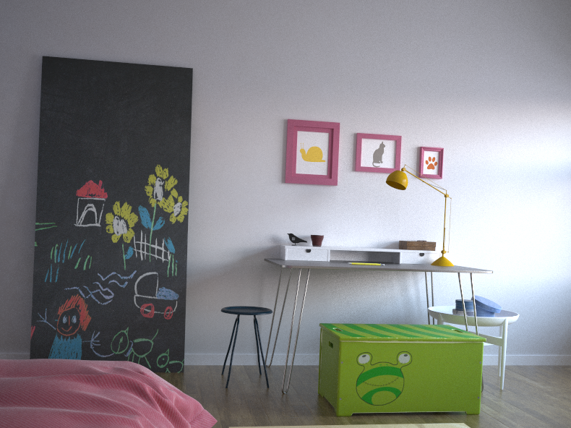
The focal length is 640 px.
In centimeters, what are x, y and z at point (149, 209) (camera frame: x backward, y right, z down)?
(-421, -89, -3)

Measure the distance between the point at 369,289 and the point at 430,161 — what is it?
40.4 inches

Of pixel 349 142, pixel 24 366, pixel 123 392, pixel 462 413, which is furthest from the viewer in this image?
pixel 349 142

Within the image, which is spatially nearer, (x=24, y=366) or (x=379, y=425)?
(x=24, y=366)

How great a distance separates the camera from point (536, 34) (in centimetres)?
483

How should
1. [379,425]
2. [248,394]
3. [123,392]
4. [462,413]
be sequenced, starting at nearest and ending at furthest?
[123,392], [379,425], [462,413], [248,394]

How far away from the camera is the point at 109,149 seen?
4.21 m

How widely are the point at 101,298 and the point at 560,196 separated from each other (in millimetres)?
3414

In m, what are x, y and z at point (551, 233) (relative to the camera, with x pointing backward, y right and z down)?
(-4.83, 2.01, 0.15)

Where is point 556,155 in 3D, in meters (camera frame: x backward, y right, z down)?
(-4.84, 2.05, -0.44)

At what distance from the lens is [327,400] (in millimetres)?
3486

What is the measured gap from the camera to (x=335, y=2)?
4.58 meters

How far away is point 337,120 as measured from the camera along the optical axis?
456 centimetres

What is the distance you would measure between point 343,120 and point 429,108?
65cm

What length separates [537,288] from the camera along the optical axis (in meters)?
4.80

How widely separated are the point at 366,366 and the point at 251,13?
255 cm

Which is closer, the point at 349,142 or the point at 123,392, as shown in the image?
the point at 123,392

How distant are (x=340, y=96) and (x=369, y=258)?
1163 mm

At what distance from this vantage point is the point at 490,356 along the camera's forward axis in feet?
15.5

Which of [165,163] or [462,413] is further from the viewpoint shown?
[165,163]

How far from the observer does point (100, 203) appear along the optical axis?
4.16m

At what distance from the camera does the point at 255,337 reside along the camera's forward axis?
444cm

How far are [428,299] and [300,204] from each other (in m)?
1.14
